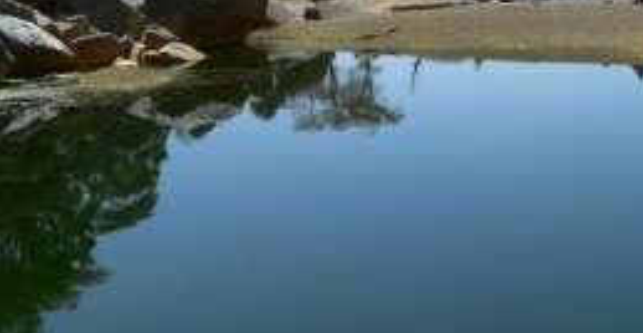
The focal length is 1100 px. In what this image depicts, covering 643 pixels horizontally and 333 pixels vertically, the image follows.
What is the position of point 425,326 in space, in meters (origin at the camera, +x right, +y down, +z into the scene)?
(0.95, 1.46, 9.95)

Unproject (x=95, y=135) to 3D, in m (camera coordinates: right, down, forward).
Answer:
(-3.85, -0.53, 19.63)

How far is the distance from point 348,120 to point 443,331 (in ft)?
39.2

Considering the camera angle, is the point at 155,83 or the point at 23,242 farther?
the point at 155,83

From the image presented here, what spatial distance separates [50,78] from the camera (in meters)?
24.1

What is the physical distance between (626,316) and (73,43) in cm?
1849

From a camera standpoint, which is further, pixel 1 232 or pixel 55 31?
pixel 55 31

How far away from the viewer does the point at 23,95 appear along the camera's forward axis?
22087mm

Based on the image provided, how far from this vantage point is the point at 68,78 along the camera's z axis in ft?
79.5

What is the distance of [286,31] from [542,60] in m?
8.09

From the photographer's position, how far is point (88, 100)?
73.2 feet

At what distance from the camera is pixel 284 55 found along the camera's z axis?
30049 millimetres

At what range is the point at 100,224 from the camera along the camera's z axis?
14.5m

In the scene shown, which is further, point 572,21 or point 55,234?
point 572,21

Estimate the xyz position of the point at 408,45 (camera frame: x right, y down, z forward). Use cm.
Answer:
(249, -343, 3126)

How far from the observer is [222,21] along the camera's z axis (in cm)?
3098

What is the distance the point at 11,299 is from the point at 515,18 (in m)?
24.6

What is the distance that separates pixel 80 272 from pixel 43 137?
24.1 ft

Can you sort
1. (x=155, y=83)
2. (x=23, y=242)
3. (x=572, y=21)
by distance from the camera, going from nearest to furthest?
(x=23, y=242) < (x=155, y=83) < (x=572, y=21)

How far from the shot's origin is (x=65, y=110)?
21.4 m

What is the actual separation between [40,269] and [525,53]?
20.0 meters

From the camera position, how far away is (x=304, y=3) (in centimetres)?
3699

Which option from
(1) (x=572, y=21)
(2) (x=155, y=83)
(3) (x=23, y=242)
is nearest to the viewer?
(3) (x=23, y=242)
